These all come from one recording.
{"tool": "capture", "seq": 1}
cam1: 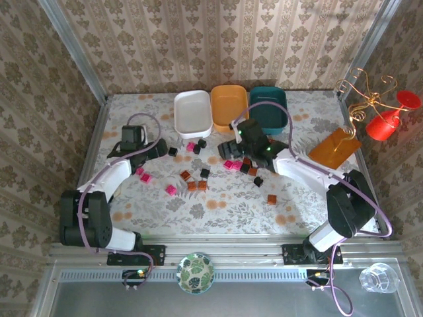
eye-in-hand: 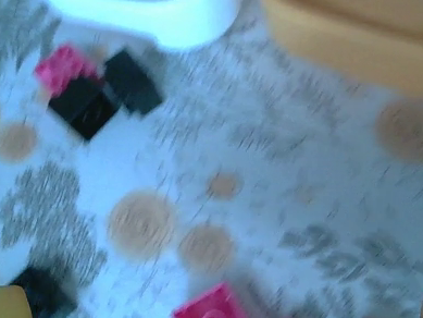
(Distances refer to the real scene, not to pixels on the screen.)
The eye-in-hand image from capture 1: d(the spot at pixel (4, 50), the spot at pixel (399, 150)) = 282 millimeters.
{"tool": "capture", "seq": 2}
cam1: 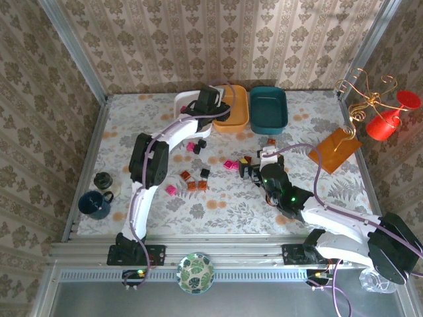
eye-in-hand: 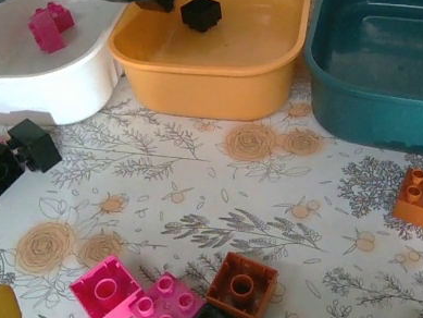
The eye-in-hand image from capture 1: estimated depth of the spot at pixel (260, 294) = 234 millimeters.
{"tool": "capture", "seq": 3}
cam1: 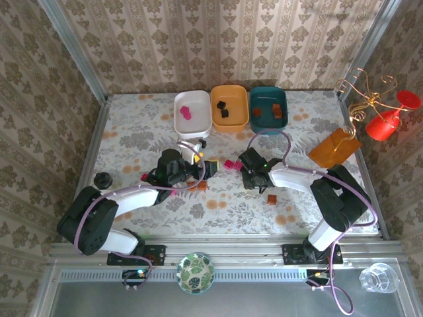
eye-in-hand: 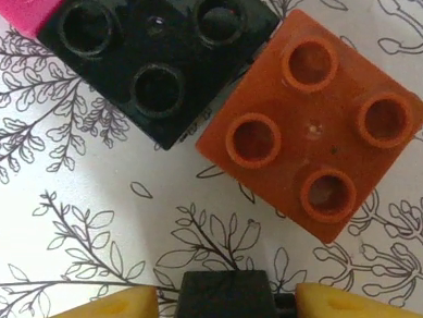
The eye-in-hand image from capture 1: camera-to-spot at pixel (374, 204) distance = 242 millimeters.
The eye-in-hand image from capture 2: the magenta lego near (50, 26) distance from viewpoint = 452 millimeters.
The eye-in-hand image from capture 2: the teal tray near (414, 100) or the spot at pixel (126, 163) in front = The teal tray near (414, 100).
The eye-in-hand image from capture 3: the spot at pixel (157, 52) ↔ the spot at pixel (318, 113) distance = 30 millimeters.
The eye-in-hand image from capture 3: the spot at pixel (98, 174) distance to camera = 98 millimeters.
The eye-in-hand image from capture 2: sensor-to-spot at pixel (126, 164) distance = 344 millimeters.
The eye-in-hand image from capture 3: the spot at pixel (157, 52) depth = 74 millimeters.
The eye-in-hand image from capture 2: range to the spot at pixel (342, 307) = 252 millimeters.
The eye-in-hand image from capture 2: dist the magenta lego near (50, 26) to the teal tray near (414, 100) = 370 millimeters.
